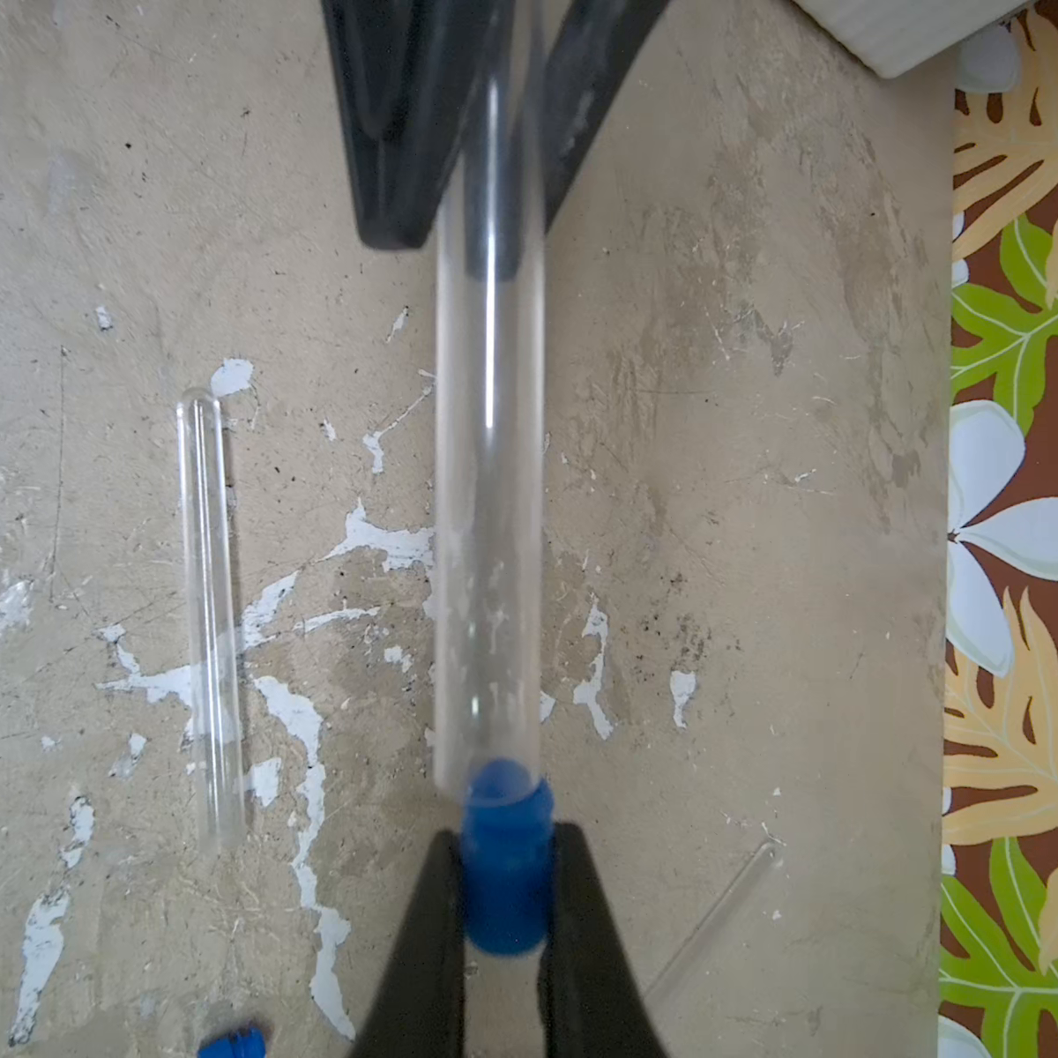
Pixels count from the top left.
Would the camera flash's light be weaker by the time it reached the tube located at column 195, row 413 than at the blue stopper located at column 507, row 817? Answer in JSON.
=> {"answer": "yes"}
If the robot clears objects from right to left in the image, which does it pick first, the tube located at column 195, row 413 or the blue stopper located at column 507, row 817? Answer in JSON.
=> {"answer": "the blue stopper"}
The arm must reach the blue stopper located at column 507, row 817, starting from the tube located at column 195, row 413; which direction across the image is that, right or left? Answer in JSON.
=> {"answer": "right"}
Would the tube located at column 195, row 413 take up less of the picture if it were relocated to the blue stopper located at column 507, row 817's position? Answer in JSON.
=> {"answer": "no"}
